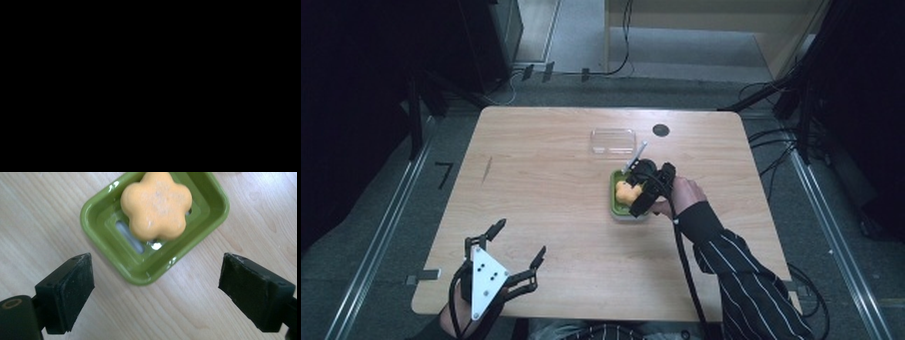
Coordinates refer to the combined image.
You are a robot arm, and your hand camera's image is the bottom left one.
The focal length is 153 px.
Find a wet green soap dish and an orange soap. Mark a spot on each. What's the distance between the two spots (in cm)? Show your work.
Wet green soap dish: at (105, 217), depth ≈ 14.8 cm
Orange soap: at (156, 205), depth ≈ 12.2 cm
Gap across the image ≈ 4.8 cm
Depth gap = 14.8 - 12.2 = 2.6 cm
Distance = √(gap across the image² + depth gap²) = √(4.8² + 2.6²) = 5.5 cm
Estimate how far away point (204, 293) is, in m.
0.182
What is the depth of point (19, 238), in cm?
15.0
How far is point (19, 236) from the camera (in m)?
0.150
